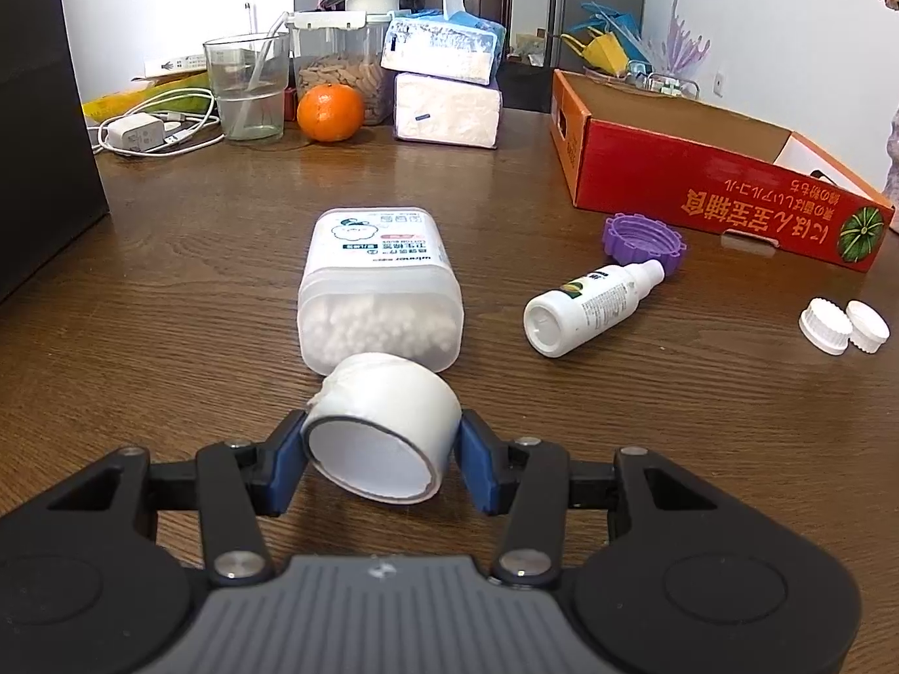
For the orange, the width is 2.5 inches.
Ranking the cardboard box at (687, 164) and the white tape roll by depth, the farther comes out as the cardboard box.
